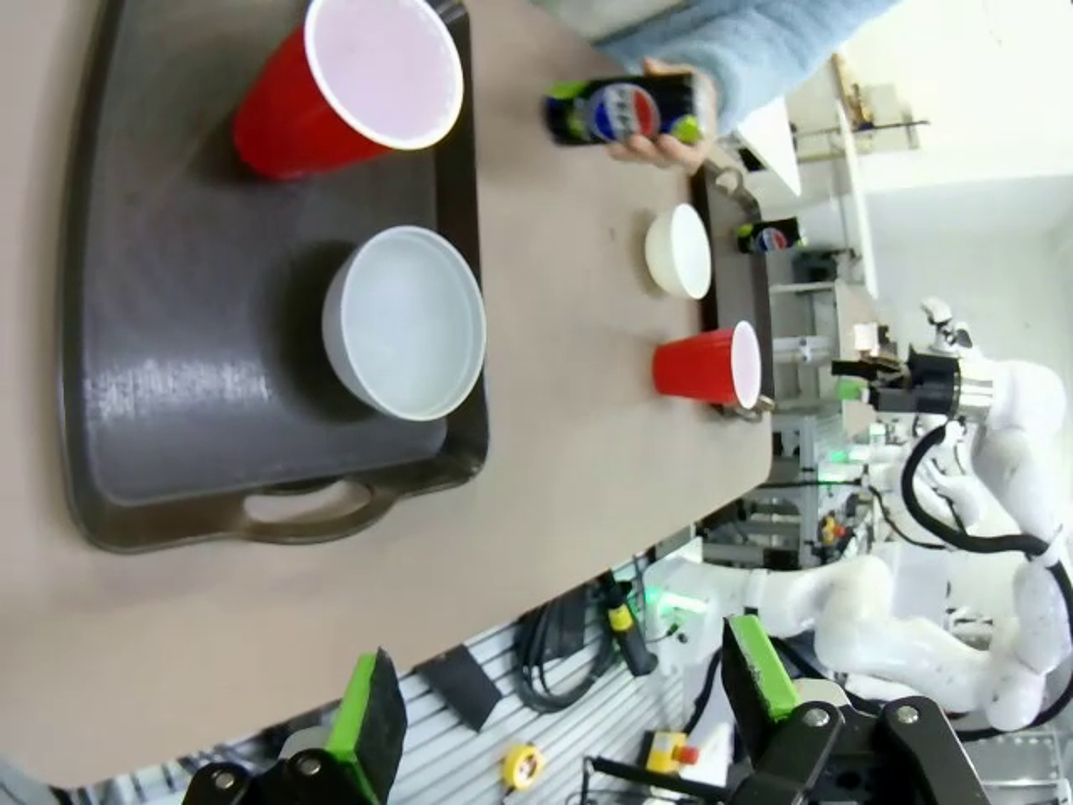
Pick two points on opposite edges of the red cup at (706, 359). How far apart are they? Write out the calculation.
Actual size: about 7.7 cm
Opposite edges: (706, 332), (706, 401)
Apparent size = 401 - 332 = 69 px
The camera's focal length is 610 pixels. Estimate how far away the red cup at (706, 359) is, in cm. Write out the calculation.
Distance from the camera = focal length * actual size / apparent size = 610 * 7.7 / 69 = 68.1 cm
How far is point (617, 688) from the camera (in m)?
0.962
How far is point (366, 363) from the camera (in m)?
0.369
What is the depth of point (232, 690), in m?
0.305
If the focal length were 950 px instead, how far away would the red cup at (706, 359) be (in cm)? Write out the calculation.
Distance from the camera = focal length * actual size / apparent size = 950 * 7.7 / 69 = 106.0 cm
